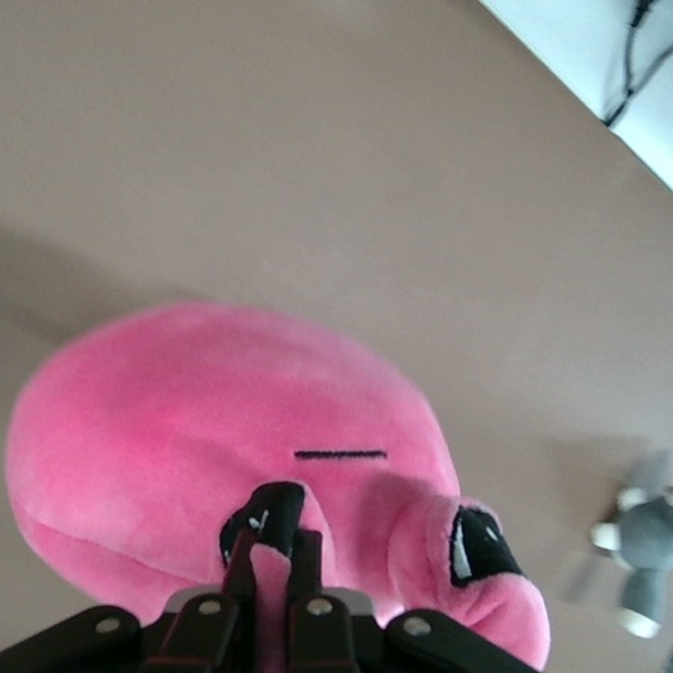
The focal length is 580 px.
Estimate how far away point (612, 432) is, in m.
0.849
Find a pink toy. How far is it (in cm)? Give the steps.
Position in the image: (149, 430)
Edge pixels: (10, 442), (458, 495)
Size in the image = √((458 − 10)² + (495 − 442)²) = 451 px
Actual size ≈ 19.2 cm
Depth = focal length × actual size ÷ size in the image = 580 × 19.2 ÷ 451 = 24.7 cm
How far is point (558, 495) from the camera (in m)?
0.834
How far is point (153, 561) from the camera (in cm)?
19.8
